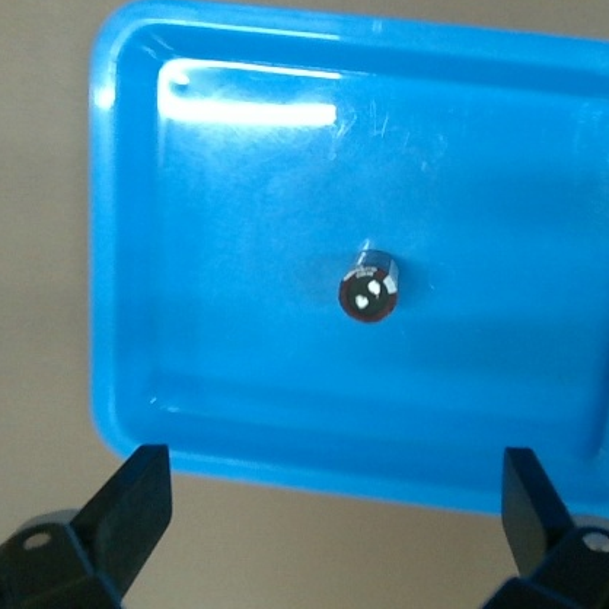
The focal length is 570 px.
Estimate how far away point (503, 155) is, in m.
0.316
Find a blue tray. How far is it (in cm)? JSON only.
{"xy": [539, 179], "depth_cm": 31.8}
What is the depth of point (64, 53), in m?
0.315
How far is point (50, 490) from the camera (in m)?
0.375
